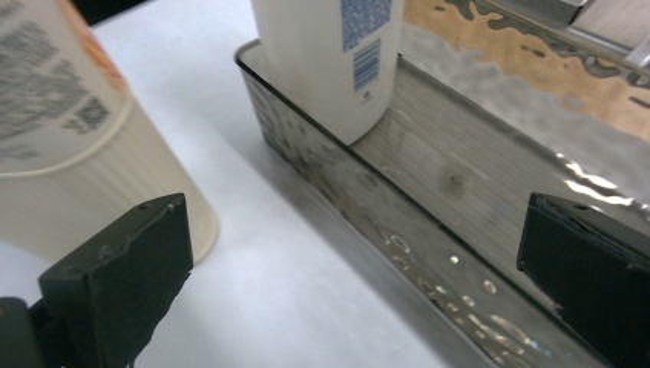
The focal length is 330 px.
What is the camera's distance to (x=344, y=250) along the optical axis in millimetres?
210

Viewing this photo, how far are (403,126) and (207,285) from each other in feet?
0.59

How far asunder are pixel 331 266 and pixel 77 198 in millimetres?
134

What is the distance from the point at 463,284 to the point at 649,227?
15.6 cm

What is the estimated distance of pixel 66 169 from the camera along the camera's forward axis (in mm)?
114

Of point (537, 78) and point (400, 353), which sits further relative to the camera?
point (537, 78)

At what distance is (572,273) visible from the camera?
73 mm

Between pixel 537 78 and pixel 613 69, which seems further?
pixel 537 78

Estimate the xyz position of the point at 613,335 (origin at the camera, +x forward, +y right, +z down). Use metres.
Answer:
(0.064, 0.056, 0.029)

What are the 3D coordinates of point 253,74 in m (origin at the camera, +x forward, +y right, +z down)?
(0.189, -0.040, -0.062)

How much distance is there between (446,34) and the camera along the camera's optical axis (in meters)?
0.25

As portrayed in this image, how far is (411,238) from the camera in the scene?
15.8 cm

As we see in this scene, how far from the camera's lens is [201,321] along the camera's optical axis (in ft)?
0.63

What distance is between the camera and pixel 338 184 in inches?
7.55

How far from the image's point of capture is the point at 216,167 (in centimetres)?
25.0

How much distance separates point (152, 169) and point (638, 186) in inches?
11.10

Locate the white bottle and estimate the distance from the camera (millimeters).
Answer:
(338, 52), 175 millimeters

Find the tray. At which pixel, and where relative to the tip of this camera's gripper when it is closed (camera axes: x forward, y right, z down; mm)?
(430, 230), offset (26, 35, 13)

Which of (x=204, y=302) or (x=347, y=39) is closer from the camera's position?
(x=347, y=39)
